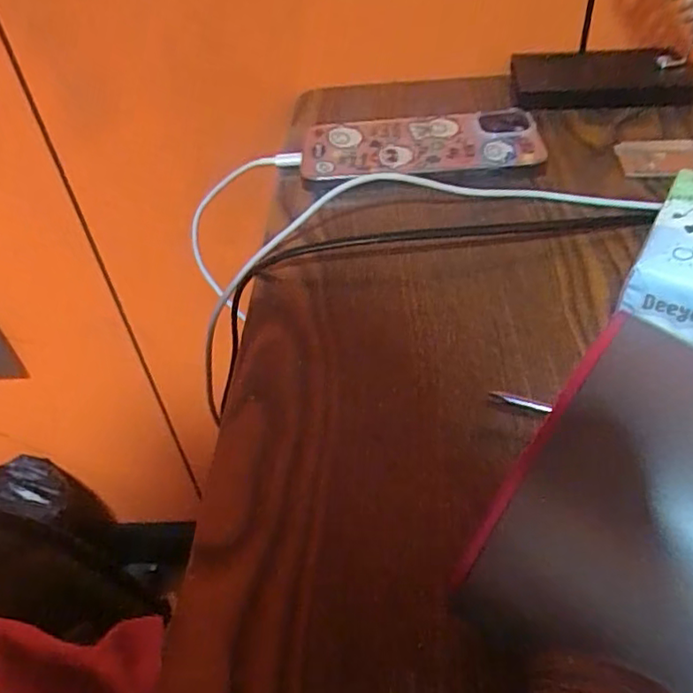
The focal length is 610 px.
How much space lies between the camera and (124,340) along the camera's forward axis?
0.754m

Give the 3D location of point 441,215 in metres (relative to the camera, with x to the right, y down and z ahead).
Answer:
(0.053, -0.073, 0.340)

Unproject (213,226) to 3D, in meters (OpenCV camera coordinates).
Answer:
(-0.107, -0.096, 0.494)

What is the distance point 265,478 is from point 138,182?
1.775 ft

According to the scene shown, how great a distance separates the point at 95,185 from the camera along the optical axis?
0.691 metres

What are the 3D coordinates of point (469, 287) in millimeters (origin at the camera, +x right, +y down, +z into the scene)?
(57, -27, 285)

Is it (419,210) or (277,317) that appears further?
(419,210)

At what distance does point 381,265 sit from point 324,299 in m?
0.033

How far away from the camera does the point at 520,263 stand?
29.4cm

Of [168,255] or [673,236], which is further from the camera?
[168,255]

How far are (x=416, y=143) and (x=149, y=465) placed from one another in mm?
764

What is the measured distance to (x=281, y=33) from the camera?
388 millimetres

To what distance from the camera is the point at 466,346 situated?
0.267 metres

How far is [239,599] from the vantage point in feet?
0.639

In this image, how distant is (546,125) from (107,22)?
12.77 inches

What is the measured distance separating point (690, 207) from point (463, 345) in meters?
0.104

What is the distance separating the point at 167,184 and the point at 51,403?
1.105 feet

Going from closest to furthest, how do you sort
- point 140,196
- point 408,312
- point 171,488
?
point 408,312 < point 140,196 < point 171,488

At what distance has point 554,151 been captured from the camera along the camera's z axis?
34.4 cm

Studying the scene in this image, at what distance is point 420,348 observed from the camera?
270 mm

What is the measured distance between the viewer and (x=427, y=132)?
0.370 meters

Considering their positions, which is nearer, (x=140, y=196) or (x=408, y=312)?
(x=408, y=312)

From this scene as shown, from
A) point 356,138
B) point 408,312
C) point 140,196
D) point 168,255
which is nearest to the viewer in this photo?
point 408,312
